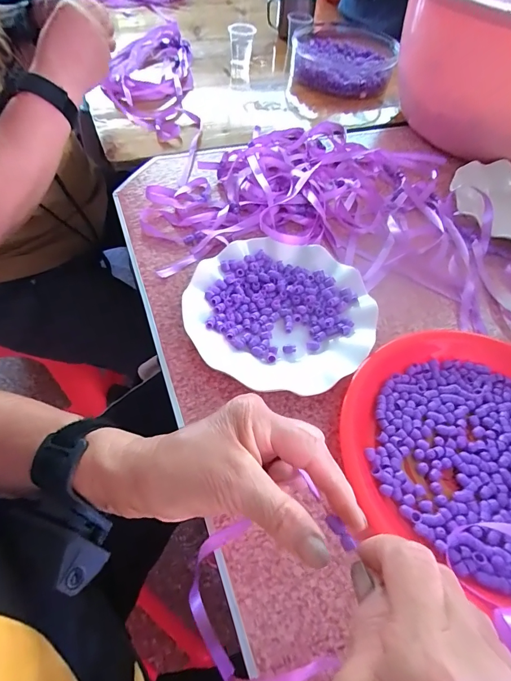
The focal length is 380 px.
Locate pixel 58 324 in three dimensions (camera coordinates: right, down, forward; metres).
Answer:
(-0.319, -0.025, 0.623)

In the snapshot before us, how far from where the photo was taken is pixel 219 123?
67.2 cm

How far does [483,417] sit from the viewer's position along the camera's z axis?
336 mm

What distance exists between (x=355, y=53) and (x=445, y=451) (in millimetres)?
805

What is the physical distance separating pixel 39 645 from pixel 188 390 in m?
0.188

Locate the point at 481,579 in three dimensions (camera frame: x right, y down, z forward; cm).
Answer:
(15.4, 16.3, 26.3)

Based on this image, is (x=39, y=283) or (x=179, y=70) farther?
(x=179, y=70)

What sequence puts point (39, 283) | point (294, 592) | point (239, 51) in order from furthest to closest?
1. point (239, 51)
2. point (39, 283)
3. point (294, 592)

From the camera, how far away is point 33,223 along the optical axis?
55.4 centimetres

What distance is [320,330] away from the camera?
0.375 meters

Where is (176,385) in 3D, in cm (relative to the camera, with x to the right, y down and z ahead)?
(-7.1, 4.0, 34.3)

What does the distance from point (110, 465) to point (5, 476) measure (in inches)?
3.59

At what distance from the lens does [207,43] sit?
32.32 inches

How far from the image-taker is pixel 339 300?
0.388m

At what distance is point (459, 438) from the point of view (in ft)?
1.057

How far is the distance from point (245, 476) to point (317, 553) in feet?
0.184

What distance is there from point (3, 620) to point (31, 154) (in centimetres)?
41.4

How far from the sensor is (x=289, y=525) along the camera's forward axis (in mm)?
205

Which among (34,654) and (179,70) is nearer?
(34,654)

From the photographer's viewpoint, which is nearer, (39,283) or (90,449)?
(90,449)

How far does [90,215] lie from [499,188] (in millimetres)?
629

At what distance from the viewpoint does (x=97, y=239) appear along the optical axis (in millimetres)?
648

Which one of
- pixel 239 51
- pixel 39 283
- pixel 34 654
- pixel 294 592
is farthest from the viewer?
pixel 239 51
